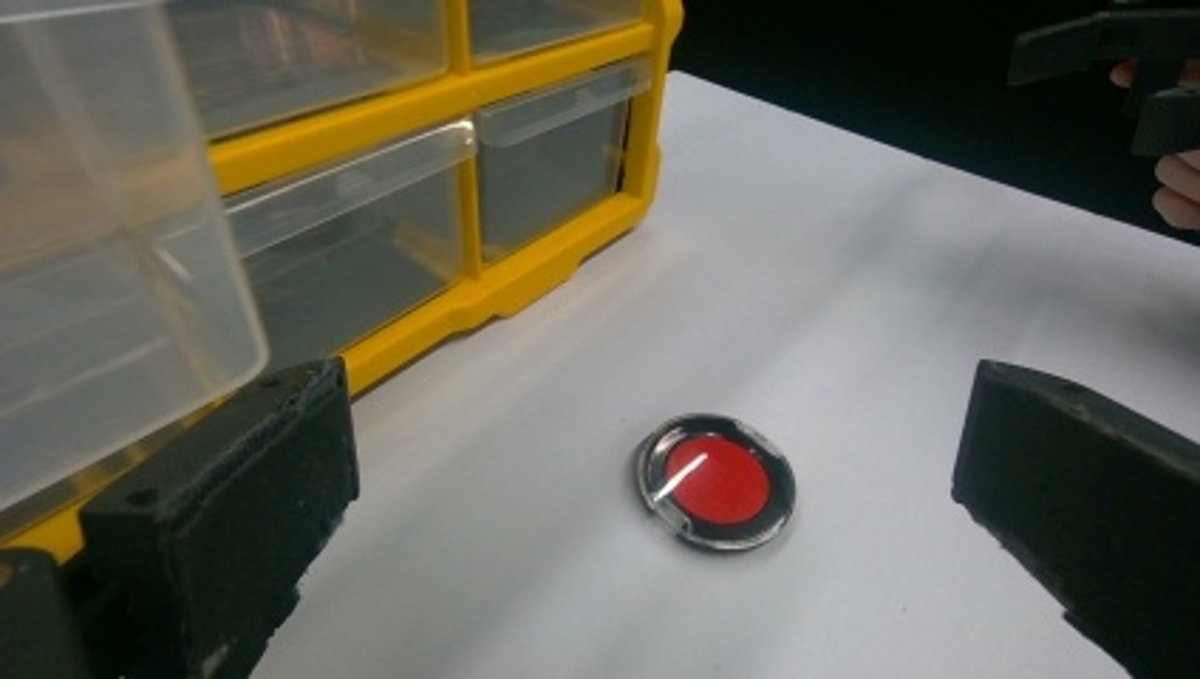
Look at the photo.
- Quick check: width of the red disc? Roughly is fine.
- 4 cm
